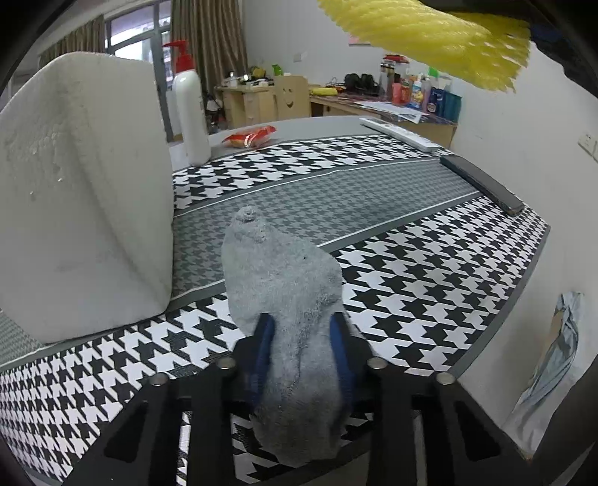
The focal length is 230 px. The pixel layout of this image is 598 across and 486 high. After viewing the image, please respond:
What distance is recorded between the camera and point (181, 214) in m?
0.210

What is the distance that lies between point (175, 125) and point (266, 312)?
3.920m

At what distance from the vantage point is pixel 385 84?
2.849 feet

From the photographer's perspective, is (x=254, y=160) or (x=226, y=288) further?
(x=254, y=160)

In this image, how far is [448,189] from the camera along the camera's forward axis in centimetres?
25.2

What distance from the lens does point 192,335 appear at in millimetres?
124

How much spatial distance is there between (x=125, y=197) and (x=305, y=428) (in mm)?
141

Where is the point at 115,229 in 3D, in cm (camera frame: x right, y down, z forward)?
(-8.7, -1.5, 8.1)

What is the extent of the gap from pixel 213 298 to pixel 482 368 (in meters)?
0.185

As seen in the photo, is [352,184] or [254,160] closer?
[352,184]

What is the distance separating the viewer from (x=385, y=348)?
0.391 ft

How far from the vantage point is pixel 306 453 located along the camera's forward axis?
0.244 ft

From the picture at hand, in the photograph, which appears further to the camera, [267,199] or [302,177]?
[302,177]

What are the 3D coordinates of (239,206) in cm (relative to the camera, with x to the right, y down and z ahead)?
(-6.0, -5.3, 21.4)

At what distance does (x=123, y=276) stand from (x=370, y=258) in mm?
163

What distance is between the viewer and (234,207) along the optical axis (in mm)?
213

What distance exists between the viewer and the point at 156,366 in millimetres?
108

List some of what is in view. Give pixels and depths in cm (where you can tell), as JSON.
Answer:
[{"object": "white remote", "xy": [402, 135], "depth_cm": 36.0}, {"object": "yellow foam net", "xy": [430, 37]}, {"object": "red snack packet", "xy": [249, 137], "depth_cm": 31.4}, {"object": "white foam box", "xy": [82, 194]}, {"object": "houndstooth cloth", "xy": [430, 269], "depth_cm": 15.9}, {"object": "grey sock", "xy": [284, 299], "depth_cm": 12.6}]
